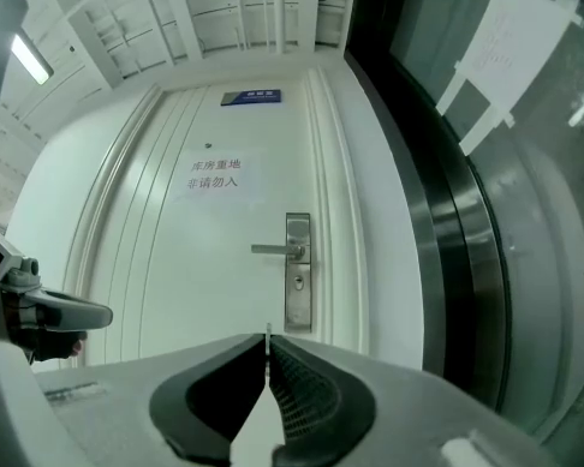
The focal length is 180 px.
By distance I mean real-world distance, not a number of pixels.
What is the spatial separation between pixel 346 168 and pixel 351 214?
15.9cm

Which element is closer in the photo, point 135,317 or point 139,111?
point 135,317

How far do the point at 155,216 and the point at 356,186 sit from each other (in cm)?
67.5

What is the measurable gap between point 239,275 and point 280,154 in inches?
17.45

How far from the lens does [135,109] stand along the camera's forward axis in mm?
678

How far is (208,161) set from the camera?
613 mm

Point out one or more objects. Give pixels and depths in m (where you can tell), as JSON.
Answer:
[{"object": "thin key", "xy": [268, 328]}, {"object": "keyhole", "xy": [298, 282], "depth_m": 0.471}]

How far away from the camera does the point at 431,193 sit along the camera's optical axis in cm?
47.9

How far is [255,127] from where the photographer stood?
26.81 inches

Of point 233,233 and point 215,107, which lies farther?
point 215,107

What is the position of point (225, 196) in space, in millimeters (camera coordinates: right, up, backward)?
(-215, 123, -562)

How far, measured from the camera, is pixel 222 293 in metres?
0.459

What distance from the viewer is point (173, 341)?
40.0 centimetres

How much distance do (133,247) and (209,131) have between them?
557 mm

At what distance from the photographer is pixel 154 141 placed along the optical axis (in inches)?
26.04

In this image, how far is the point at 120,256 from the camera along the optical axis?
472mm

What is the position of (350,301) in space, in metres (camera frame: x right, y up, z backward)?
(0.144, -0.165, -0.422)

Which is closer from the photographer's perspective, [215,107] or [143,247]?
[143,247]
